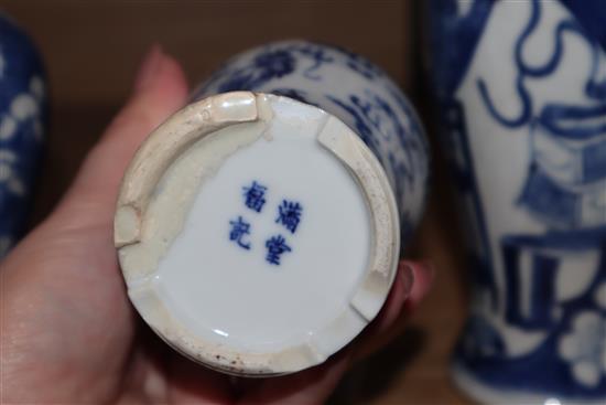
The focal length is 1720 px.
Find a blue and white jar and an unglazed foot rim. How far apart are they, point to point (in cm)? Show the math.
Blue and white jar: at (273, 210), depth ≈ 45.6 cm
Unglazed foot rim: at (145, 273), depth ≈ 45.6 cm
Difference across the image ≈ 3.8 cm
Depth difference = 45.6 - 45.6 = 0.0 cm
Total distance = sqrt(difference across the image^2 + depth difference^2) = sqrt(3.8^2 + 0.0^2) = 3.8 cm
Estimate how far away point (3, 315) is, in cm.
50.1
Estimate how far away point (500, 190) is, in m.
0.539
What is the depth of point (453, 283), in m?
0.634
